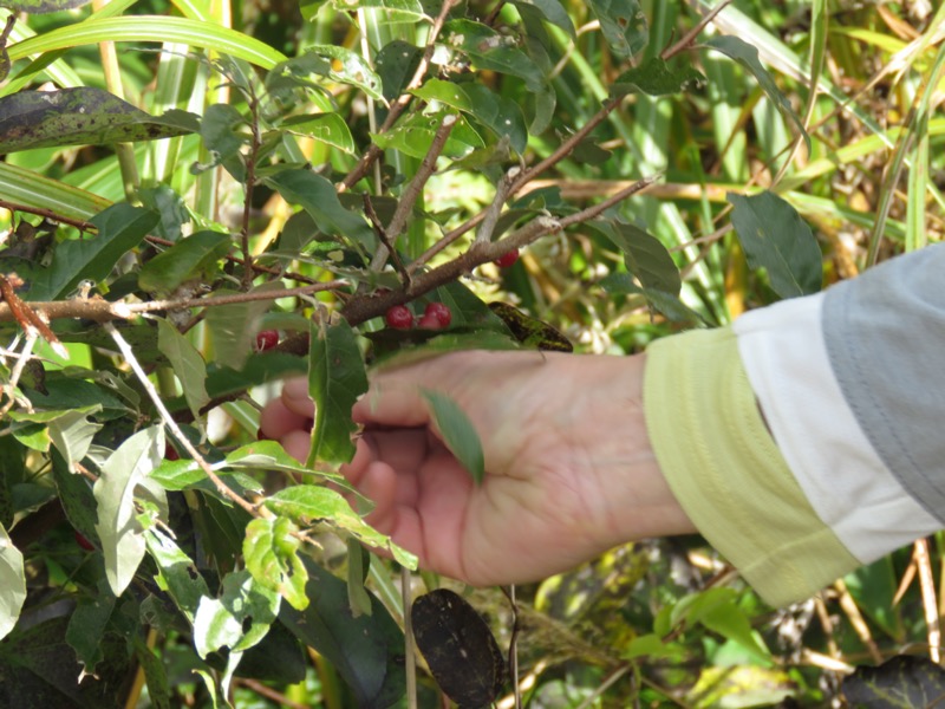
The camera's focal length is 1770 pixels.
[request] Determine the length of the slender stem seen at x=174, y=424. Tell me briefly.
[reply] Roughly 7.9 cm at its longest.
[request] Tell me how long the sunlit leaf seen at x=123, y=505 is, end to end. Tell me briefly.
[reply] 5.2 cm end to end.
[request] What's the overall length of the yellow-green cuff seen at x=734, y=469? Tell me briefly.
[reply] It measures roughly 10.9 cm.
